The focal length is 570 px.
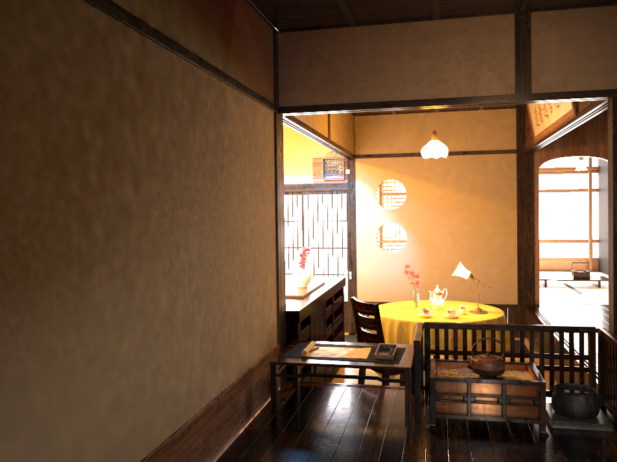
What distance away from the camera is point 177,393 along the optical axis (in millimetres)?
2598

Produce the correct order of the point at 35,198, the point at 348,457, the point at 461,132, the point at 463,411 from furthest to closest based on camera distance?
the point at 461,132
the point at 463,411
the point at 348,457
the point at 35,198

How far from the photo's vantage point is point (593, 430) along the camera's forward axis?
10.8 ft

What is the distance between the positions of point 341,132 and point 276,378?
3.99m

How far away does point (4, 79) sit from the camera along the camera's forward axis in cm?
157

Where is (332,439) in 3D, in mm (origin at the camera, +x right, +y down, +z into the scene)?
(133, 1170, 3240)

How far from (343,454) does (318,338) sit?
2080 millimetres

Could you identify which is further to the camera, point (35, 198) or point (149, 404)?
point (149, 404)

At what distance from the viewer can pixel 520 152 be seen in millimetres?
7496

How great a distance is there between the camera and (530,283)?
24.7 ft

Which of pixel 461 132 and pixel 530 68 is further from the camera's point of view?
pixel 461 132

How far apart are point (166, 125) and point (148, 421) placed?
1.24 meters

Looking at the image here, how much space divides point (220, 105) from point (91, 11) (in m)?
1.19

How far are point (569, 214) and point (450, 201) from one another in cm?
909

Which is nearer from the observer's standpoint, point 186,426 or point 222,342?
point 186,426

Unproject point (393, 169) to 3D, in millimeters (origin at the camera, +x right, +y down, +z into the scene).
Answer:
(1164, -852, 7877)

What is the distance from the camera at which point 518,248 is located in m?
7.55

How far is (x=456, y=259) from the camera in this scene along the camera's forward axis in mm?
7737

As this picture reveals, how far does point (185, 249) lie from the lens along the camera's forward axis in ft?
8.79

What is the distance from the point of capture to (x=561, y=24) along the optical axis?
12.3 ft

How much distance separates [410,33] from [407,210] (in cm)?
409

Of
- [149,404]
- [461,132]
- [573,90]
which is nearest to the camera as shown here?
[149,404]

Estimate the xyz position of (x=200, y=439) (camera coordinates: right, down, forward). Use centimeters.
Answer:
(-52, 101, 281)
